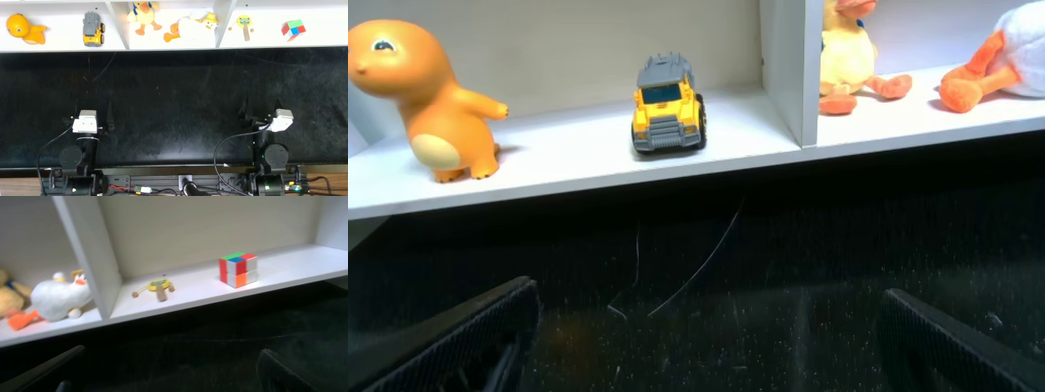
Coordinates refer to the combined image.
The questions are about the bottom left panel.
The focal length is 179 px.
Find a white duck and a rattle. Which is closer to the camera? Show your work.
White duck: pixel (57, 299), depth: about 31.3 cm
Rattle: pixel (157, 289), depth: about 35.7 cm
Compare the depths: 31.3 < 35.7
Closer to the camera: white duck
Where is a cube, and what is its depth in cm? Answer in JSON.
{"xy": [238, 269], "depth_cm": 30.7}
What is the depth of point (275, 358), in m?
0.085
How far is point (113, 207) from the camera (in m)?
0.401
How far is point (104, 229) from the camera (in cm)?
39.9
